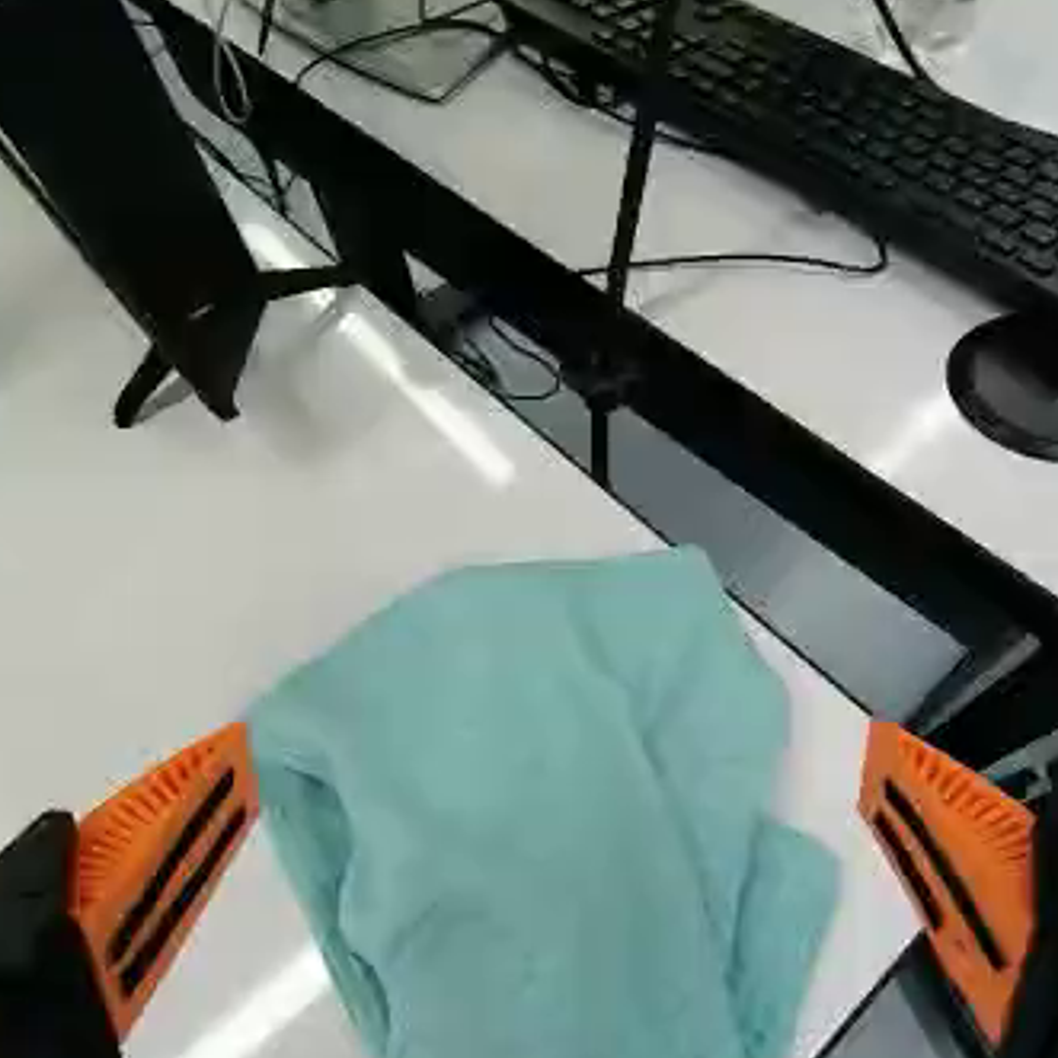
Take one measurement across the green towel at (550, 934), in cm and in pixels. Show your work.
Actual size ≈ 18.2 cm
Edge pixels: (336, 983), (835, 871)
Size in pixels = √((835 - 336)² + (983 - 871)²) = 511 px
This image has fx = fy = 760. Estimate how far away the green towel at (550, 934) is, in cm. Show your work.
Distance = focal length · actual size / size in pixels = 760 · 18.2 / 511 = 27.1 cm
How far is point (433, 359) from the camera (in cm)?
41.5
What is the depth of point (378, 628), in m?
0.286
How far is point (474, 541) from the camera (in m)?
0.359
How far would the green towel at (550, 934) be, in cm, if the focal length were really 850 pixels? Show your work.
Distance = focal length · actual size / size in pixels = 850 · 18.2 / 511 = 30.3 cm
